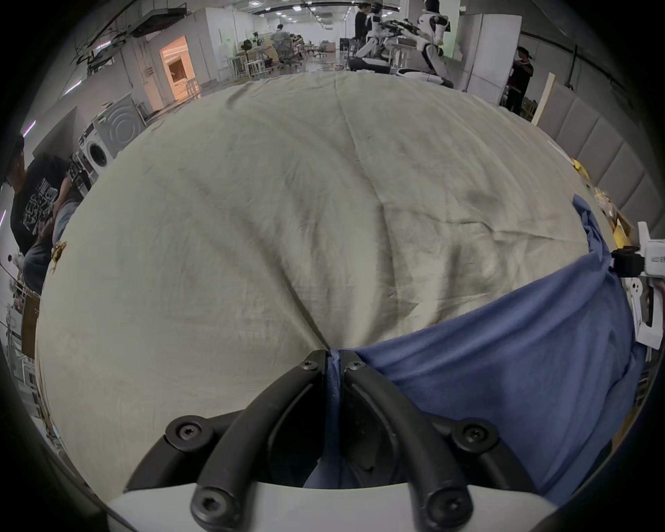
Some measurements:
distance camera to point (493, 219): 0.142 m
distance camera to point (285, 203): 0.146 m
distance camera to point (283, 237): 0.136 m
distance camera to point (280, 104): 0.273 m
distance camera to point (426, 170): 0.168 m
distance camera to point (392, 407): 0.057 m
